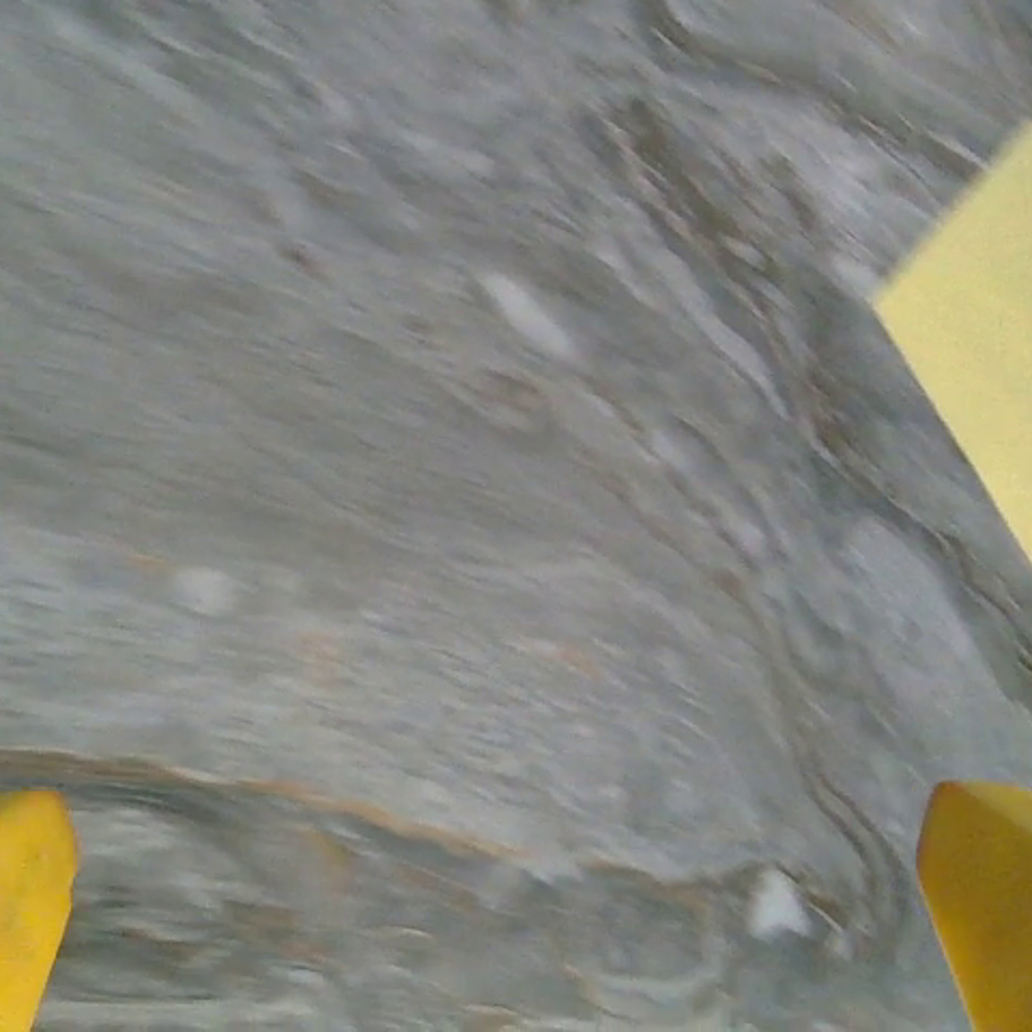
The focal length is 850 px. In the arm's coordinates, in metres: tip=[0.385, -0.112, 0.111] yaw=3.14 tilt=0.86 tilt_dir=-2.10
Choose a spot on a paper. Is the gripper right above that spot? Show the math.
Paper: pixel (1015, 321)
Where the gripper would land: (260, 794)
Error right in the image ≈ 0.316 m
Error up in the image ≈ 0.187 m
Image right, in the arm's axes = (cos(yaw), sin(yaw)) = (cos(3.14), sin(3.14)) = (-1.000, 0.002)
Image up, in the arm's axes = (-sin(yaw), cos(yaw)) = (-0.002, -1.000)
Move = error right · image right + error up · image up = 0.316 · (-1.000, 0.002) + 0.187 · (-0.002, -1.000) = (-0.316, -0.186) m
Goal = tip + move = (0.385, -0.112) + (-0.316, -0.186) = (0.069, -0.298) m
Length of the move = √((-0.316)² + (-0.186)²) = 0.367 m
Lined up (within 0.02 m)? 0.367 ≥ 0.02, so no
